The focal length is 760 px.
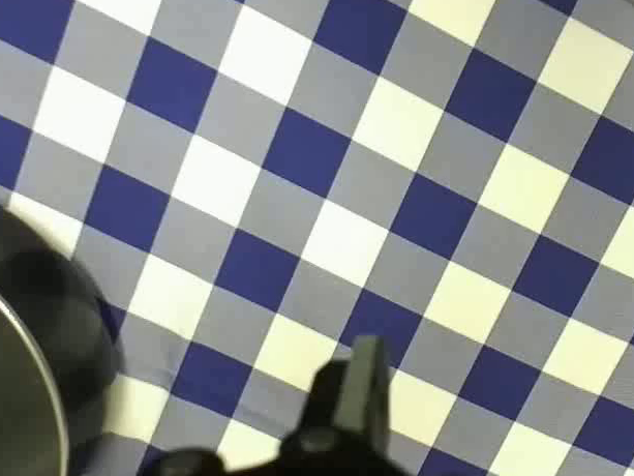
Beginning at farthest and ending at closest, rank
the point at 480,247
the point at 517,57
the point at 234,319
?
the point at 234,319 > the point at 480,247 > the point at 517,57

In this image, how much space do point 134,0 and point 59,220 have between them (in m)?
0.14

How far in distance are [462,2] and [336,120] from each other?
100mm

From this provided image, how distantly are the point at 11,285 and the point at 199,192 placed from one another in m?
0.12

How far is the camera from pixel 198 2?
1.515 feet

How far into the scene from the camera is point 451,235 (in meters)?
0.47

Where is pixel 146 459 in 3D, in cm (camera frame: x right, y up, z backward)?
(-11.3, -15.1, -53.6)

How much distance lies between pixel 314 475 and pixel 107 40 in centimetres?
41.3

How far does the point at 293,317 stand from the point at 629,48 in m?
0.26

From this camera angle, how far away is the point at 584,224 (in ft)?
1.49

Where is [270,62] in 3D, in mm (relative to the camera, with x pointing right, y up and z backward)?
(-25, 102, -463)

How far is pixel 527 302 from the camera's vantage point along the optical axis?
47.0 cm

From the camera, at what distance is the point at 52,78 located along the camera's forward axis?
485mm

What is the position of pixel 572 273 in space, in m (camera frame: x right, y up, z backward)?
(0.161, -0.022, -0.462)

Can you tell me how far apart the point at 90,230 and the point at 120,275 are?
3.3 centimetres

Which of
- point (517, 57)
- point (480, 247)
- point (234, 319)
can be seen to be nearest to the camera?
point (517, 57)

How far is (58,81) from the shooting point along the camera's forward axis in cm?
48.5

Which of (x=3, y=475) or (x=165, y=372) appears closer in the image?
(x=3, y=475)

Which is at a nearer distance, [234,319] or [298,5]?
[298,5]

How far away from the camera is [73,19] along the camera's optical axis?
47.5 centimetres

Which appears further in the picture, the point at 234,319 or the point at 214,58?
the point at 234,319

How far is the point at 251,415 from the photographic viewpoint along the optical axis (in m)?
0.52

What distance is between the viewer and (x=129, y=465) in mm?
538
